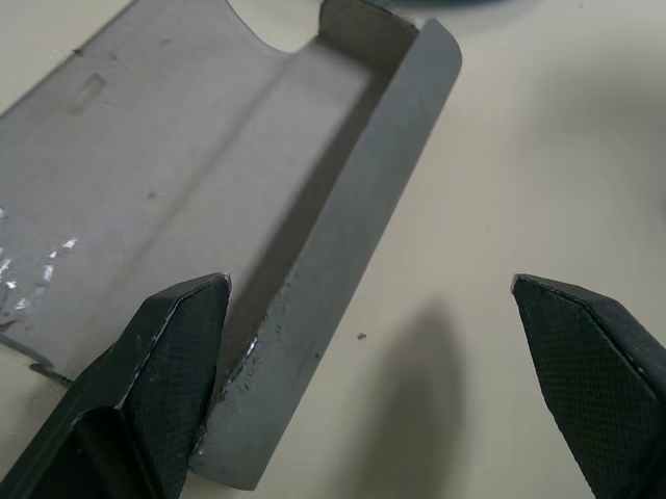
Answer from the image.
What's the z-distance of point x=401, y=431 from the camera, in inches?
Around 4.2 in
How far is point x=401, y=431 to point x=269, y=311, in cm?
Around 5.0 cm
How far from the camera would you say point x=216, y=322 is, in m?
Around 0.093 m
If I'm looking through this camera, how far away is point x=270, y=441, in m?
Around 0.088 m
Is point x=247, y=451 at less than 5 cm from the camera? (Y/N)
N
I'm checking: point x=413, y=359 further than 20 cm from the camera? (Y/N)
N
